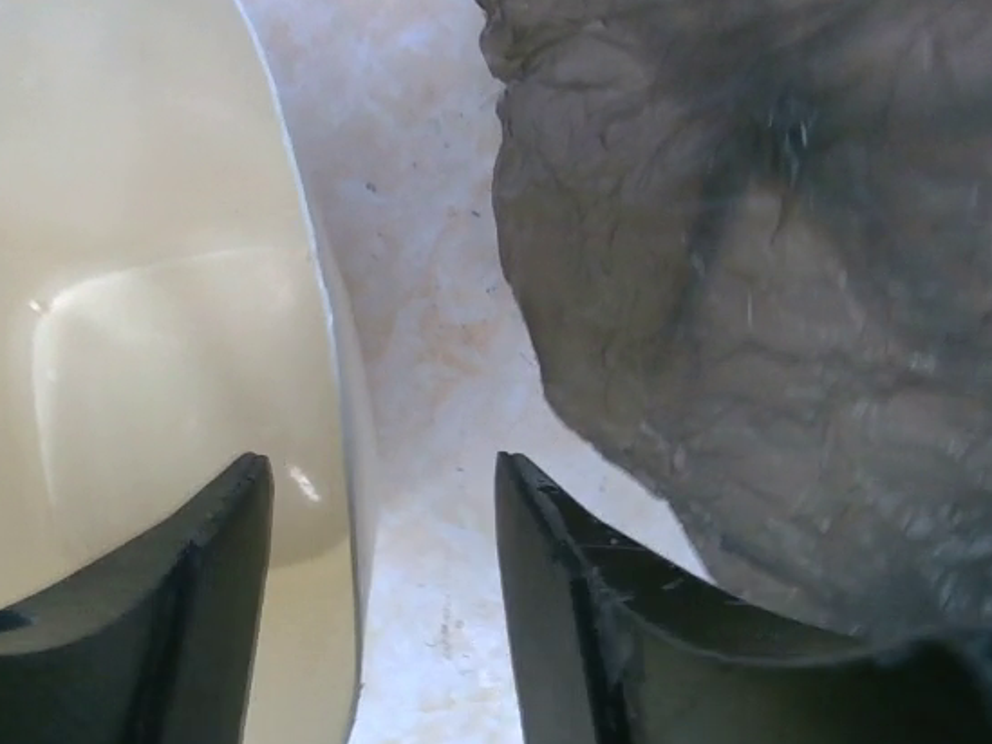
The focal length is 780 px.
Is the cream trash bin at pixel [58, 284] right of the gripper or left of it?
Left
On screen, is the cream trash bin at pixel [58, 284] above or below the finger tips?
Above
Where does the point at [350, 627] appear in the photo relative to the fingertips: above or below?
Below
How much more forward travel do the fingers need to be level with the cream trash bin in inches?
~7.5 inches
